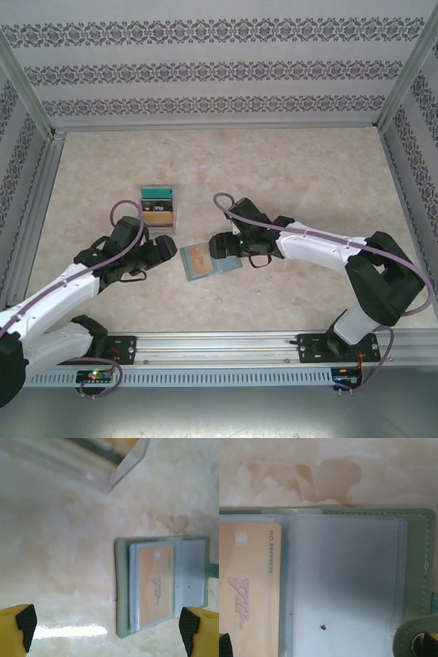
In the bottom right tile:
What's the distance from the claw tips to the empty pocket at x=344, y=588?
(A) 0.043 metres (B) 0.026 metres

(A) 0.043 metres

